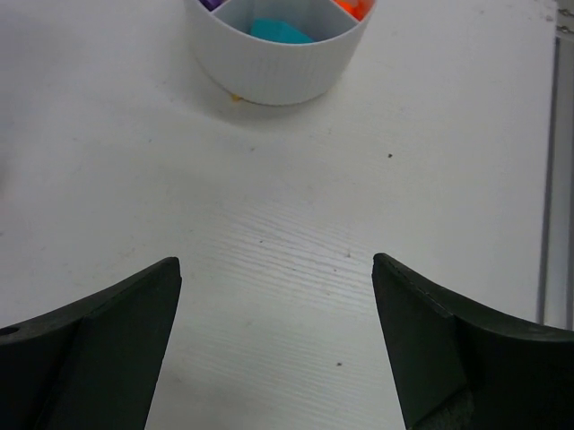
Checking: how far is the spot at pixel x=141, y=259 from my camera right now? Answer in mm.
274
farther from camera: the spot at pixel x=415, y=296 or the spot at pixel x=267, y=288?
spot at pixel x=267, y=288
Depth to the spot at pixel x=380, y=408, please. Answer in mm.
270
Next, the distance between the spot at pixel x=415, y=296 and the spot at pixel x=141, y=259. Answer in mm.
231
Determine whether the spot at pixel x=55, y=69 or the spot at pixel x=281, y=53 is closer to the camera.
spot at pixel x=281, y=53
